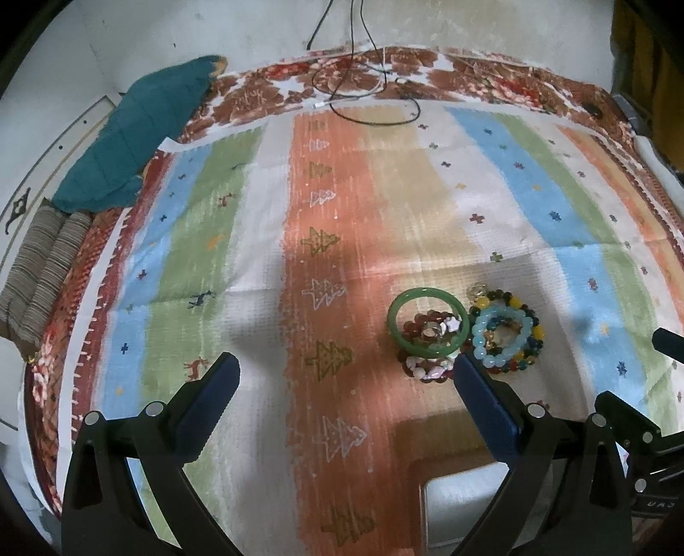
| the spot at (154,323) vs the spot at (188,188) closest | The spot at (154,323). |
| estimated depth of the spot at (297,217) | 30.8 cm. |
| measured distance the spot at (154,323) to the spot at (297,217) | 22.2 cm. |
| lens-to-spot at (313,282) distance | 26.0 cm. |
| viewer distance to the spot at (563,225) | 27.0 cm. |
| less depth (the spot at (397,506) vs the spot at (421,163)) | The spot at (397,506). |
